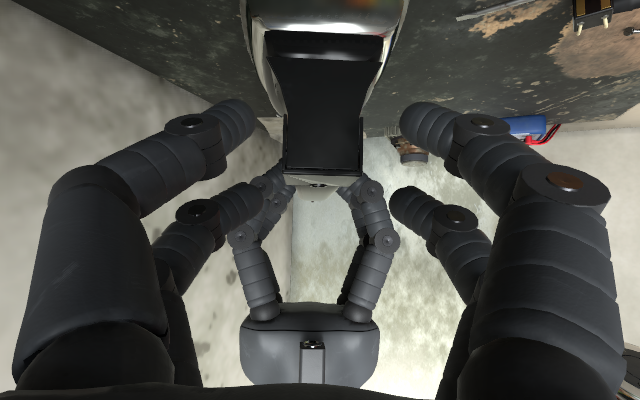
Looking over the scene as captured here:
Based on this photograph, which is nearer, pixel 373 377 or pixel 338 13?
pixel 338 13

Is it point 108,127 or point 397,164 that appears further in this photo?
point 397,164

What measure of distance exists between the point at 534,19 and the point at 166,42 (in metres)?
0.347

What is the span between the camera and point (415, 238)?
0.679 metres

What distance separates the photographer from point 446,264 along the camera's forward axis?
0.377 ft

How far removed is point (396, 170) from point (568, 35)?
41.0cm

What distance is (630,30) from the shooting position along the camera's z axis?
292 mm

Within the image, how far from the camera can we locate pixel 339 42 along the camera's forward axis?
0.179 meters

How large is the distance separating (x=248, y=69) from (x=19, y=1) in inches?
8.06

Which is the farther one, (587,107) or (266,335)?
(587,107)

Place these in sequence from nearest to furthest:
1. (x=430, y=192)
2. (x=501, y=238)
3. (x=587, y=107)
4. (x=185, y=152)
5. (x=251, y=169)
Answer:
(x=501, y=238) < (x=185, y=152) < (x=587, y=107) < (x=251, y=169) < (x=430, y=192)

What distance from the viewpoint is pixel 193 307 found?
486 mm

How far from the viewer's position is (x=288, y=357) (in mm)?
196

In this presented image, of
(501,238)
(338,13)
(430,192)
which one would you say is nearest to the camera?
(501,238)

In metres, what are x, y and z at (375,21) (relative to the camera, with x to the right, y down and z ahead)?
(0.030, -0.097, 0.181)

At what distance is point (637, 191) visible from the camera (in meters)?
1.912

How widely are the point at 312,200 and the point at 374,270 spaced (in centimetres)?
10.1

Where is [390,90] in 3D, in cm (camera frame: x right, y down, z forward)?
(9.5, -14.7, 44.7)

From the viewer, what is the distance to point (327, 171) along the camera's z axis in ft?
0.554

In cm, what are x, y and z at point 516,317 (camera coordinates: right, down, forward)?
(2.8, 1.7, 4.8)

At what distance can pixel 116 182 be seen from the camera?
0.078 m

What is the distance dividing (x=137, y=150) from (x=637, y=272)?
8.563 feet

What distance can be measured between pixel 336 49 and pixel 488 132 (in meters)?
0.110
